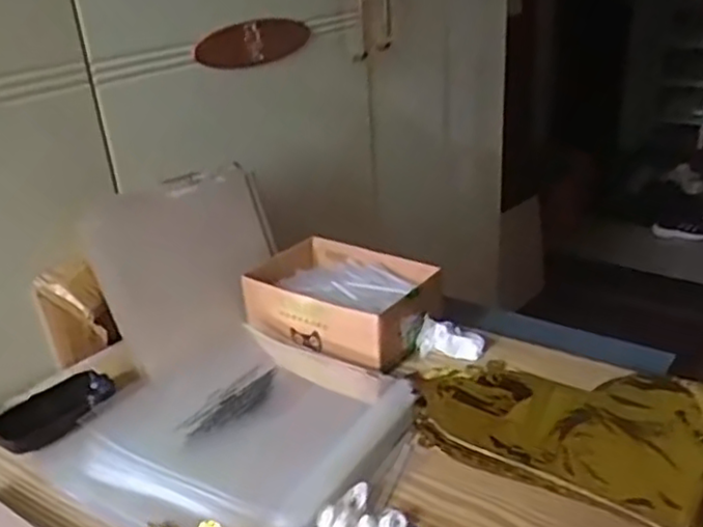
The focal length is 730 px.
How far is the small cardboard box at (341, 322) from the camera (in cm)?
78.3
